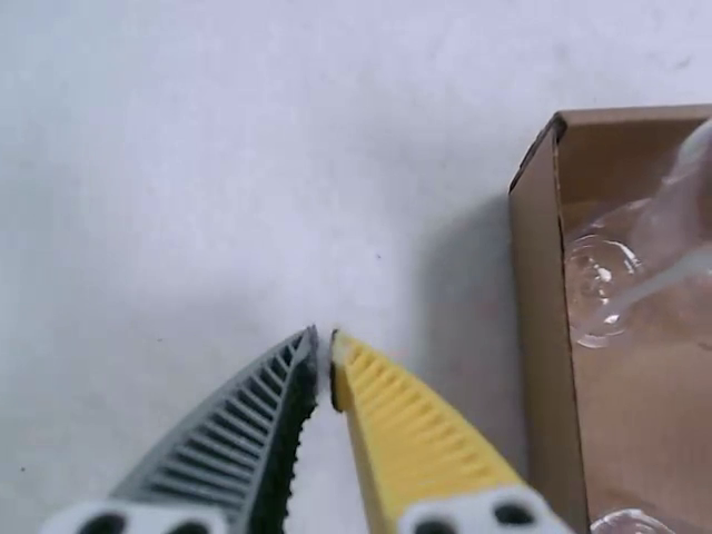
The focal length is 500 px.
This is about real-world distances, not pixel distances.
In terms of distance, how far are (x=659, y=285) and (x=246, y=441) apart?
0.486 feet

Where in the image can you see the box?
(539,310)

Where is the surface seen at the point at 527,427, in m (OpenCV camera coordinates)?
(0.060, 0.055, 0.168)

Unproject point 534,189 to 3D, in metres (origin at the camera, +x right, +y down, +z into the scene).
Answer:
(0.055, -0.021, 0.146)

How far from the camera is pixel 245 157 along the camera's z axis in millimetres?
194

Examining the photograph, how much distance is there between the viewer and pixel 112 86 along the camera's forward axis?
201 millimetres

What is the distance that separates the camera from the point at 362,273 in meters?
0.18

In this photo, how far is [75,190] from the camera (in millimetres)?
193

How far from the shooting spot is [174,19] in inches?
8.07

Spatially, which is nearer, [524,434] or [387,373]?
[387,373]

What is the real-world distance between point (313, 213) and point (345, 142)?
0.03 metres

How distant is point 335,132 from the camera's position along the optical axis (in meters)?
0.20

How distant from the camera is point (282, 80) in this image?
0.20 metres

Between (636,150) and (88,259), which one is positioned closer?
(636,150)

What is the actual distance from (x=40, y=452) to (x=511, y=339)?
16.8 cm

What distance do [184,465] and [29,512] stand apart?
125mm

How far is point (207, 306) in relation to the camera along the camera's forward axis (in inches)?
7.21
